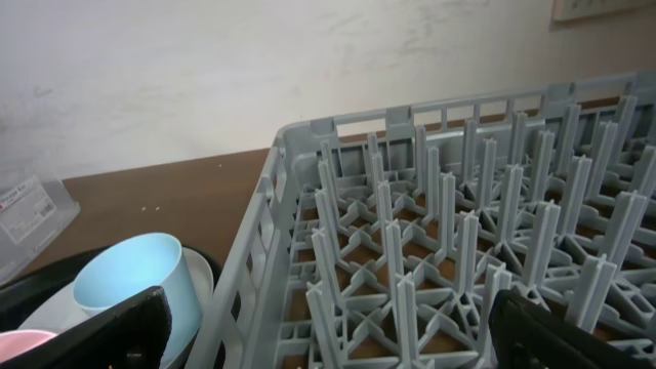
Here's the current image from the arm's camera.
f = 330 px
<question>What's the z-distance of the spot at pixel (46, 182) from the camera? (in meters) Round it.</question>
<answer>0.49 meters</answer>
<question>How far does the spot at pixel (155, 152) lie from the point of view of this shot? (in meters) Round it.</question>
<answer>0.66 meters</answer>
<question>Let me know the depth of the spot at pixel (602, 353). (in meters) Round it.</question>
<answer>0.06 meters</answer>
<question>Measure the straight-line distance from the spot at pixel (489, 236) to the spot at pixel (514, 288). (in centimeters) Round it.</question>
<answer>7 centimeters</answer>
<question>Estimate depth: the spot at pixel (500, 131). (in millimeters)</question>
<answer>399 millimeters</answer>
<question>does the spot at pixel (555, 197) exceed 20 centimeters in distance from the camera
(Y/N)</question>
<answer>Y</answer>
